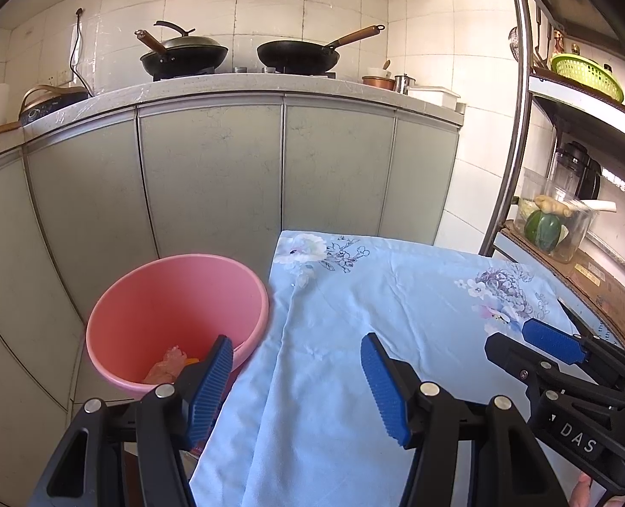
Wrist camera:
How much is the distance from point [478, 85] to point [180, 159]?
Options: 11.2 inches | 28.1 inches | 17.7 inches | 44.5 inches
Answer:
44.5 inches
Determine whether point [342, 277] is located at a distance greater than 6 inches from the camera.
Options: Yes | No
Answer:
Yes
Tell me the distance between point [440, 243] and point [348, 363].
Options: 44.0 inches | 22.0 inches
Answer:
44.0 inches
